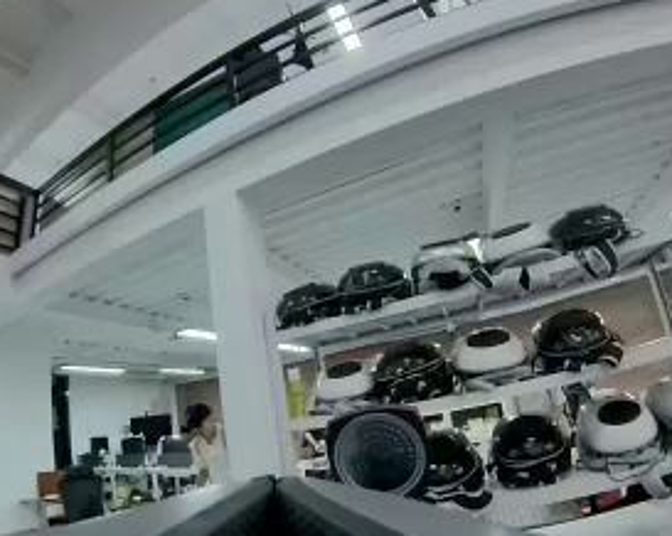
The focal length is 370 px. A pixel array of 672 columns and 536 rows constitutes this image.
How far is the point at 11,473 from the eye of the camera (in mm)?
2938

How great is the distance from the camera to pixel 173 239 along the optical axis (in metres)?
2.311

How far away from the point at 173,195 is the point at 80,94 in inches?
114.20

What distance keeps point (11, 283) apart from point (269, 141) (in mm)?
2870

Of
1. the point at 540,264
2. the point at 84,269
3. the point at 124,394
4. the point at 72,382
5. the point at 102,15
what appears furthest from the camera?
the point at 124,394

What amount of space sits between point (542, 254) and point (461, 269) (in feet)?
1.088

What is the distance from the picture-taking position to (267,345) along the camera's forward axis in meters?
1.765

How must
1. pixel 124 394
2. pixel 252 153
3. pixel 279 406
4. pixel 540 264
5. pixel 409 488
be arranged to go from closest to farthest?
pixel 409 488, pixel 540 264, pixel 279 406, pixel 252 153, pixel 124 394

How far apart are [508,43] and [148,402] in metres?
7.451

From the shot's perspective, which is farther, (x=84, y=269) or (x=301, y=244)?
(x=301, y=244)

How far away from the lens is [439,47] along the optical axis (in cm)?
168.5

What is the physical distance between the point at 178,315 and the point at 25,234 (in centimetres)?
220.6

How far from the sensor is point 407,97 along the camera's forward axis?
174.5 centimetres

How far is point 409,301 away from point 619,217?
3.173ft

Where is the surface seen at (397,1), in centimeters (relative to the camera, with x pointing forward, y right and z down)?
(221.5, 44.8, -174.8)

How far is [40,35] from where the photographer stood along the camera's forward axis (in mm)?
3188

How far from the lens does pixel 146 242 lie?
7.326ft

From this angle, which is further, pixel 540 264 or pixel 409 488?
pixel 540 264

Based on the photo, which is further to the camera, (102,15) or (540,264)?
(102,15)

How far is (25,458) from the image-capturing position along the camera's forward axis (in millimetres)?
3181

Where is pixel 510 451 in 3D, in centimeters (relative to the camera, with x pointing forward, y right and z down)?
(141.4, 74.9, 74.4)

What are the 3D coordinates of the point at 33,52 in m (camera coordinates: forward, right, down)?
(3.325, -3.537, -2.743)

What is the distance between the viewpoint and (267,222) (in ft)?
9.443
